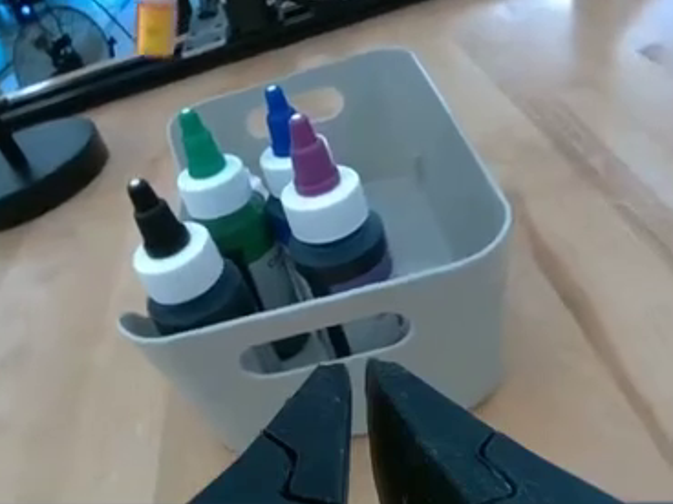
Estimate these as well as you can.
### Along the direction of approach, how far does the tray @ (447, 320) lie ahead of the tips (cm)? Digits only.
8.5

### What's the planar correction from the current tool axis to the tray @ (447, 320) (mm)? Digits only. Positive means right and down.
40, 27

